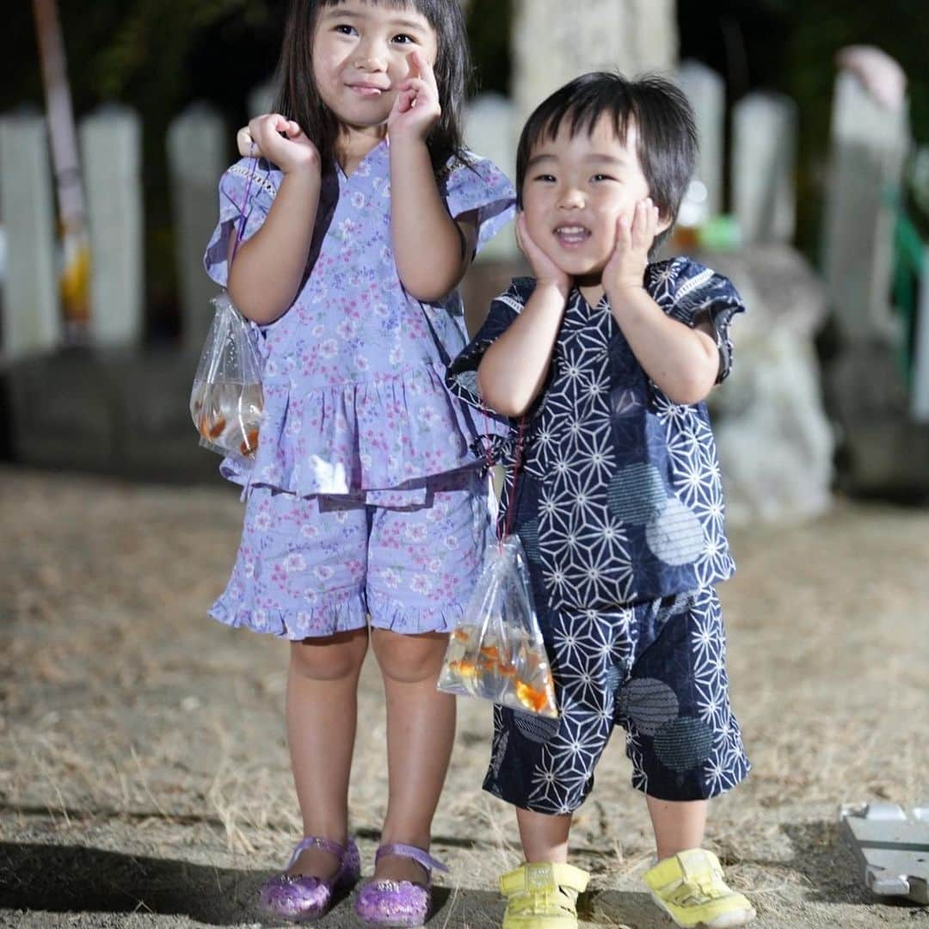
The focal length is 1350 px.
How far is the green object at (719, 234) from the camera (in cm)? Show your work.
Edges: (696, 233), (741, 234)
Physical span ≈ 19.9 cm
Span in the image = √((741 − 696)² + (234 − 233)²) = 45 px
Distance from the camera = focal length × physical span ÷ span in the image = 1350 × 19.9 ÷ 45 = 597.0 cm
